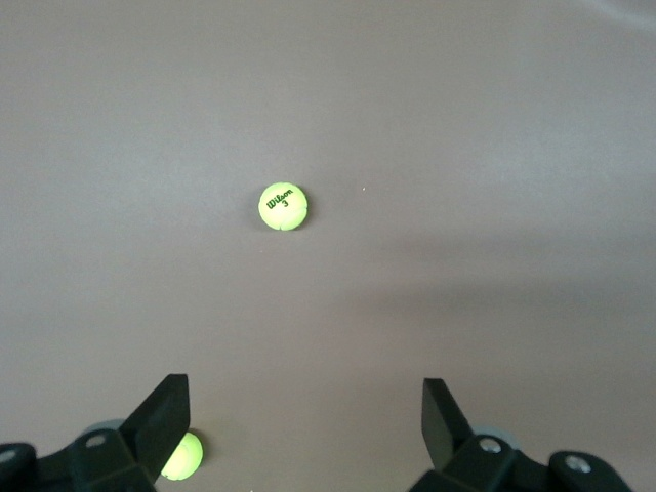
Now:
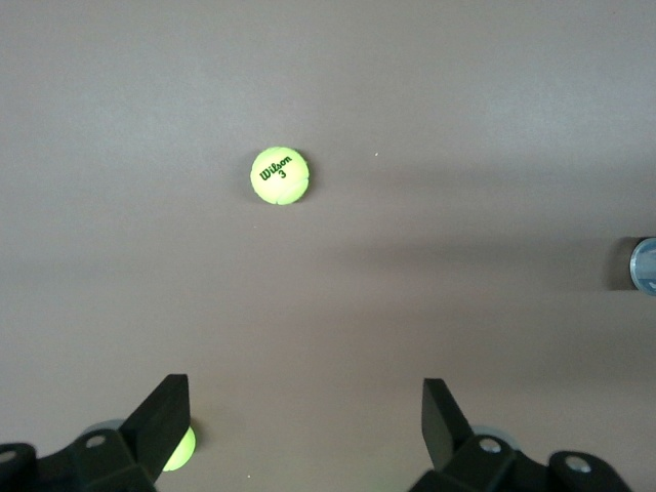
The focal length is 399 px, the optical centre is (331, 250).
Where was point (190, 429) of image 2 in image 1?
[197, 440]
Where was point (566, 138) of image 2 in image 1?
[521, 173]
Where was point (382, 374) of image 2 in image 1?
[376, 385]
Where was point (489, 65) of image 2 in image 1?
[453, 115]
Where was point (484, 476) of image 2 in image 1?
on the gripper
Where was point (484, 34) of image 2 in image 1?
[447, 92]
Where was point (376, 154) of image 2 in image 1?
[363, 188]
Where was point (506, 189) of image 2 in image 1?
[475, 215]
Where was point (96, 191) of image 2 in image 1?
[127, 222]
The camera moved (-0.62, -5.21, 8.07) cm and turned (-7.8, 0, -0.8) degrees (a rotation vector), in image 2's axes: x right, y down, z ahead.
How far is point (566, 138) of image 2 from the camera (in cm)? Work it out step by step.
In image 1: (521, 173)
Lens distortion: small
Without the rotation = (521, 173) rotated by (7.8, 0, 0.8) degrees = (529, 118)
Disparity in x = 529 - 566 = -37 px
Pixels from centre = 529 - 331 = 198 px
Depth = (focal length · move right - pixels from centre · move ahead) / disparity = (399 · (-0.62) - 198 · 8.07) / (-37) = (-247.38 - 1597.86) / (-37) = -1845.24 / (-37) = 49.9 cm
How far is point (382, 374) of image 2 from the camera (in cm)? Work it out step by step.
In image 1: (376, 385)
Lens distortion: small
Without the rotation = (376, 385) rotated by (7.8, 0, 0.8) degrees = (373, 327)
Disparity in y = 327 - 374 = -47 px
Pixels from centre = 327 - 250 = 77 px
Depth = (focal length · move down - pixels from centre · move ahead) / disparity = (399 · (-5.21) - 77 · 8.07) / (-47) = (-2078.79 - 621.39) / (-47) = -2700.18 / (-47) = 57.5 cm
